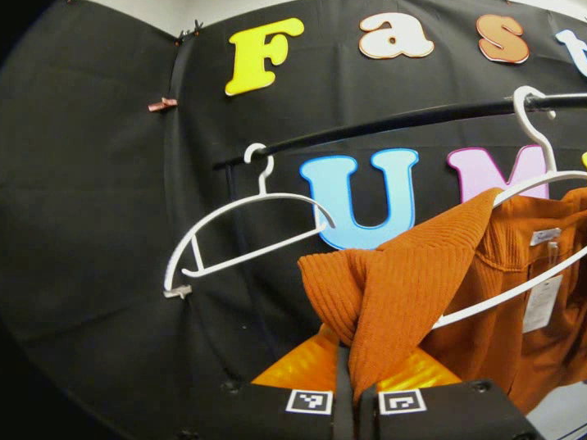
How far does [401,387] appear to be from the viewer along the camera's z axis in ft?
0.235

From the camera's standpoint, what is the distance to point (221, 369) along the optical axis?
91.0 cm

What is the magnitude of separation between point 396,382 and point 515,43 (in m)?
1.035

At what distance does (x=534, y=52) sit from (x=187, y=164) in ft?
4.259

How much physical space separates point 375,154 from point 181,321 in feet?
3.004

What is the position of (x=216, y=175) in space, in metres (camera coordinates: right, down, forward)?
(-0.264, -0.159, 0.841)

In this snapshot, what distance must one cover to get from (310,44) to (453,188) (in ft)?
2.242

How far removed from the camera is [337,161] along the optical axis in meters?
0.690

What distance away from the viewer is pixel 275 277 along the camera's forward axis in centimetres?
80.8

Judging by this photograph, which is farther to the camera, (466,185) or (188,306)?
(188,306)

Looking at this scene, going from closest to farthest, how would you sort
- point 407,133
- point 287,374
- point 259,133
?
point 287,374, point 407,133, point 259,133

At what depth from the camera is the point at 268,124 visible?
0.750m

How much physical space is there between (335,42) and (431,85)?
347mm

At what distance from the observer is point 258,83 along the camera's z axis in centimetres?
74.2

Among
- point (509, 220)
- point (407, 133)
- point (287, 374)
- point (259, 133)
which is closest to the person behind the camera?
point (287, 374)

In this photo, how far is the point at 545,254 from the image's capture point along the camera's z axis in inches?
6.24

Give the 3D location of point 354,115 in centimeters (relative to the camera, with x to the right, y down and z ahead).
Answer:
(15.9, -33.1, 66.0)

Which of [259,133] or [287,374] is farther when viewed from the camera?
[259,133]

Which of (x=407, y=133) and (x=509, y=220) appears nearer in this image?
(x=509, y=220)

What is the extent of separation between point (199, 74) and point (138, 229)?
0.668 metres

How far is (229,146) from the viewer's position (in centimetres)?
81.0

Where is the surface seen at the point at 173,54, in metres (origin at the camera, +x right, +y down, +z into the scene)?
(-0.604, -0.793, 0.867)

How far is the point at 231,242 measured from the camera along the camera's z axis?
33.86 inches
